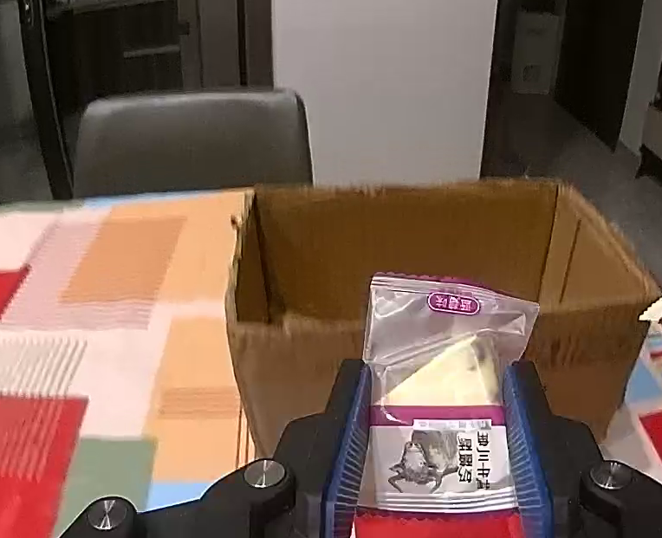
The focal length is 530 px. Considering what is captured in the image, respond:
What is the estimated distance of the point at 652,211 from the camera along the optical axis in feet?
6.646

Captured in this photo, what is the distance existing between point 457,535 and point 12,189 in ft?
6.285

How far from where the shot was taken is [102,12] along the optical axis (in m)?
2.942

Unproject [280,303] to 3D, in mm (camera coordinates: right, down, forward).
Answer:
(-40, 27, 417)

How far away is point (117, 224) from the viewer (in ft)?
2.121

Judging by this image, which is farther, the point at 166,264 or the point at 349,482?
the point at 166,264

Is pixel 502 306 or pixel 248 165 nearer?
pixel 502 306

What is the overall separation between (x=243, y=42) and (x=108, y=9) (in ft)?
7.475

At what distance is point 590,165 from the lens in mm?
2429

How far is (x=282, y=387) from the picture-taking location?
269mm

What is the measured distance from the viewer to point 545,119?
299.2cm

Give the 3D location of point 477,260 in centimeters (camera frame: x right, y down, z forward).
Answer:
(11.2, -0.6, 40.0)

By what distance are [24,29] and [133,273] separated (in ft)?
4.172

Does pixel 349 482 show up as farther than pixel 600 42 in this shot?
No

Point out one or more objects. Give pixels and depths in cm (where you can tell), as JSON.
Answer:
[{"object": "open cardboard box", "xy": [304, 345], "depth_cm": 25.2}, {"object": "clear snack packet", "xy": [443, 405]}]

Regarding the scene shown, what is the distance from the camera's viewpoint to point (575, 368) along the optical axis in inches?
10.67

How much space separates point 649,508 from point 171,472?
1.164ft

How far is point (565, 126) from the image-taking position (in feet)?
9.506
